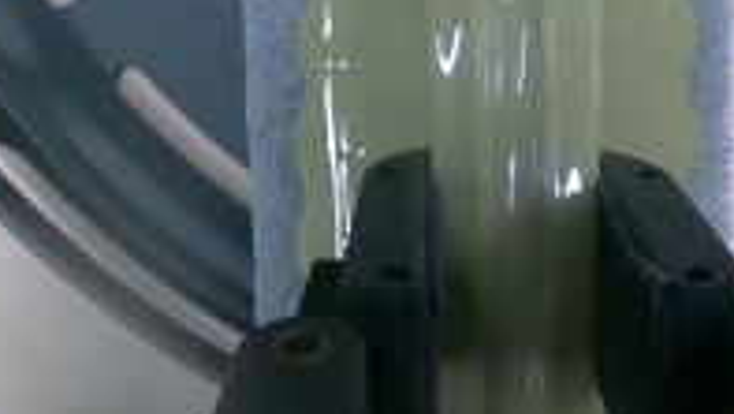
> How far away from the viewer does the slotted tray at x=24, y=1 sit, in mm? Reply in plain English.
In this image, the depth of the slotted tray at x=24, y=1 is roughly 211 millimeters.
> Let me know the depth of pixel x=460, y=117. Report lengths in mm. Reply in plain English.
Pixel x=460, y=117 sits 95 millimeters from the camera.
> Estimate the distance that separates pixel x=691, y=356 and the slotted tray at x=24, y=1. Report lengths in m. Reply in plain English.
Pixel x=691, y=356 and the slotted tray at x=24, y=1 are 0.192 meters apart.
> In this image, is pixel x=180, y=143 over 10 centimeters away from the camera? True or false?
true
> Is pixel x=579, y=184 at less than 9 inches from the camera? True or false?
true
